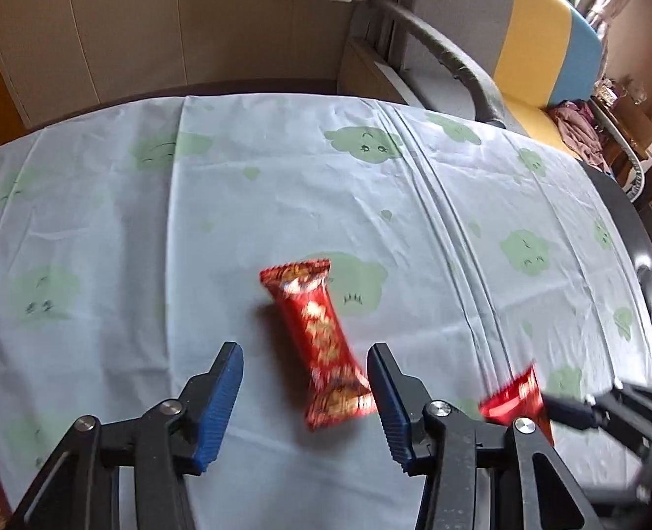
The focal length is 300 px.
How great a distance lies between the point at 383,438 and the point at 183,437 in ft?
0.333

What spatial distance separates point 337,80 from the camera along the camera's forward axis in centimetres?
104.2

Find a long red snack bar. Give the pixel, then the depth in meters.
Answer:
(322, 344), 0.129 meters

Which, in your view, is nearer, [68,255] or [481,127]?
[68,255]

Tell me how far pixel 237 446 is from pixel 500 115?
589 millimetres

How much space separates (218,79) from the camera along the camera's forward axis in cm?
94.0

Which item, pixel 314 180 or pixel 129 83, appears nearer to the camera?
pixel 314 180

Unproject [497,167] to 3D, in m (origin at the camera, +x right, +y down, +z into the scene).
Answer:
(0.175, -0.098, 0.260)

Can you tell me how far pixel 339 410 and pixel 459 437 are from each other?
2.59 inches

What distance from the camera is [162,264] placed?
0.489 feet

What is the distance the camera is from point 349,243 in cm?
17.9

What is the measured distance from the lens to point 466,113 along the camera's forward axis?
66.9 centimetres

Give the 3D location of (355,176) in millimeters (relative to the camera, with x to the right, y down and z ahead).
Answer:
(21, -62, 206)

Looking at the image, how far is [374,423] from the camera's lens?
13.3 centimetres

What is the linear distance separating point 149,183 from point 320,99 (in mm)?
167

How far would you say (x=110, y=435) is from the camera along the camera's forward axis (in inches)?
2.33

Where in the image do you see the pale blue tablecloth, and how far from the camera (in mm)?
[258, 172], 191 mm

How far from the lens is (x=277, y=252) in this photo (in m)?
0.166
